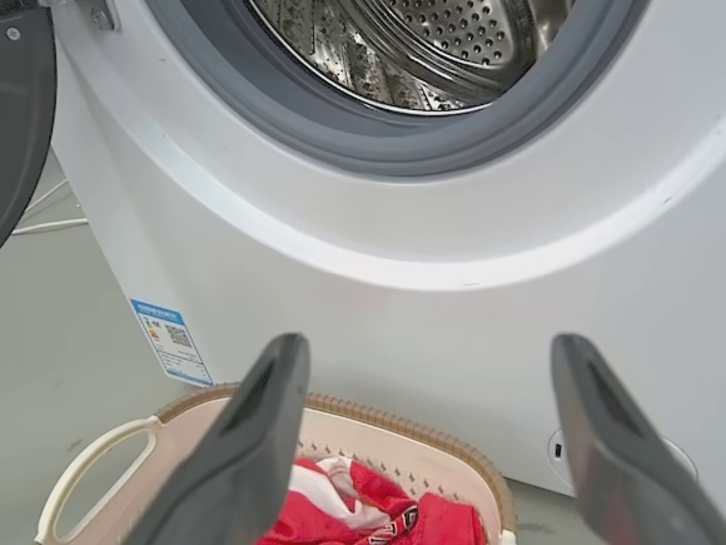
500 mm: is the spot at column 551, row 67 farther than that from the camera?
No.

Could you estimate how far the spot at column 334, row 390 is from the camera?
About 577 mm.

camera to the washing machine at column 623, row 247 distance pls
About 354 mm.

